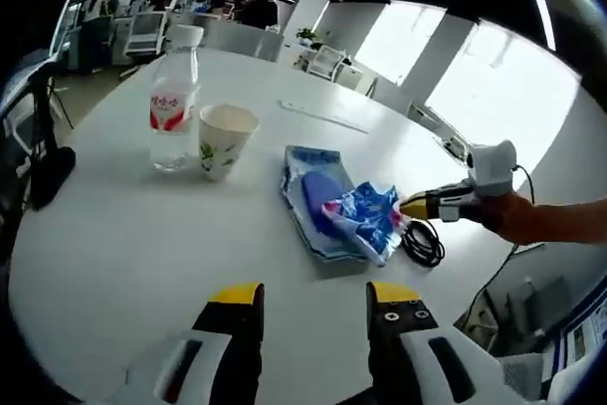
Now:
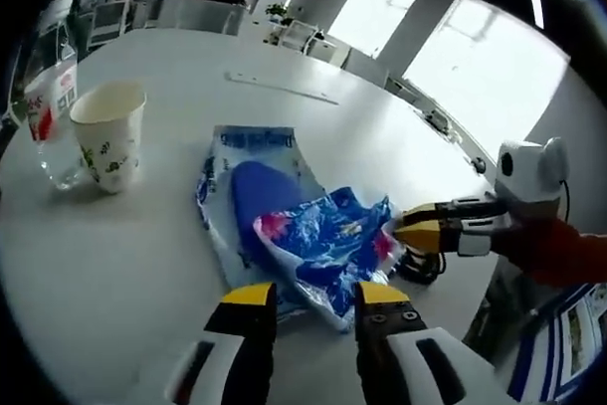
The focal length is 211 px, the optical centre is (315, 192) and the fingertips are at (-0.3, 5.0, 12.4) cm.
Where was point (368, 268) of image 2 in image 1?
[387, 231]
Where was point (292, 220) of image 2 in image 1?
[340, 205]
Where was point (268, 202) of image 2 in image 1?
[325, 197]
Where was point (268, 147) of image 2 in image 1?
[323, 163]
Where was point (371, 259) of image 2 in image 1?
[388, 226]
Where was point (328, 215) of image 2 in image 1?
[359, 200]
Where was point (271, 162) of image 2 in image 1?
[326, 173]
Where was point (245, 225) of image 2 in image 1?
[314, 210]
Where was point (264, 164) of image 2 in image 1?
[322, 174]
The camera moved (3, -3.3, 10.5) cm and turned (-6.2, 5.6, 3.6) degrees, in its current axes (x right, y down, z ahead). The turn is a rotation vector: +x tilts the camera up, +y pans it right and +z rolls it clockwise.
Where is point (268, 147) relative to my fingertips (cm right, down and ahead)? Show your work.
Same point in image 1: (323, 163)
Lens distortion: small
With the camera's turn undone = (323, 163) rotated by (6.2, -5.6, -3.6) degrees = (300, 139)
Shift in x = 300 - 268 = 32 px
Pixels from centre = 300 - 315 = -15 px
Depth = (focal length * move right - pixels from centre * move ahead) / shift = (211 * 3 - (-15) * 10.5) / 32 = (633 - (-157.5)) / 32 = 790.5 / 32 = 24.7 cm
Right of the camera ≈ -5.8 cm
Down from the camera ≈ -5.4 cm
Offset = (right, down, depth) - fingertips = (-5.8, -5.4, 24.7) - (-0.3, 5.0, 12.4) = (-5.5, -10.4, 12.3) cm
Between the fingers? no
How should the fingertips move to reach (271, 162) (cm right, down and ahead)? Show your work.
Same point in image 1: (326, 173)
Lens distortion: too large to triangulate
Estimated depth ≈ 22.9 cm
Right of the camera = (x - centre x) * depth / focal length = (271 - 315) * 22.9 / 211 = -4.8 cm
Down from the camera = (y - centre y) * depth / focal length = (162 - 192) * 22.9 / 211 = -3.3 cm
Offset = (right, down, depth) - fingertips = (-4.8, -3.3, 22.9) - (-0.3, 5.0, 12.4) = (-4.5, -8.3, 10.5) cm
Between the fingers? no
